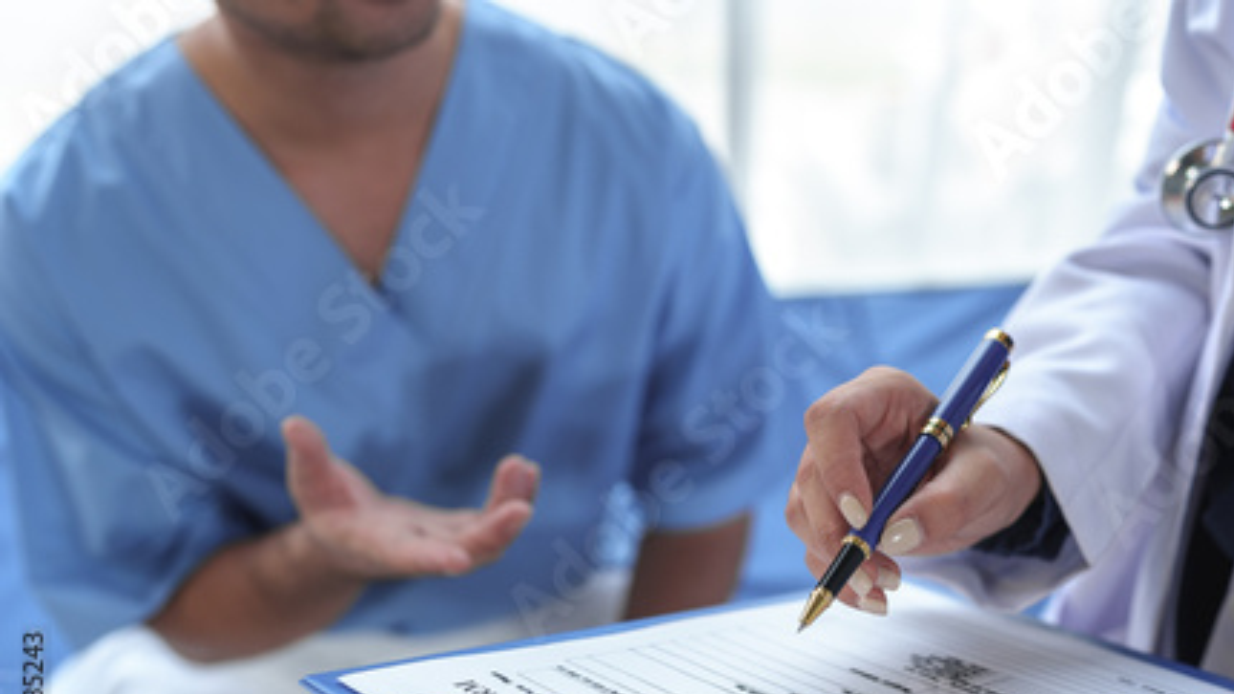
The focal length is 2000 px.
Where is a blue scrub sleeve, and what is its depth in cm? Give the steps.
Location: (710, 359)
Edge pixels: (690, 124), (710, 523)
Size in pixels = √((710 - 690)² + (523 - 124)²) = 400 px
Actual size ≈ 25.6 cm
Distance = focal length · actual size / size in pixels = 2000 · 25.6 / 400 = 128.0 cm
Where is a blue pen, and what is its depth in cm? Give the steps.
Location: (916, 466)
Edge pixels: (799, 629), (1005, 334)
Size in pixels = √((1005 - 799)² + (629 - 334)²) = 360 px
Actual size ≈ 14.3 cm
Distance = focal length · actual size / size in pixels = 2000 · 14.3 / 360 = 79.4 cm
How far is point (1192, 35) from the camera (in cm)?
92.8
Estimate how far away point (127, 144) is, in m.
1.14
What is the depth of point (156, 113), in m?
1.15
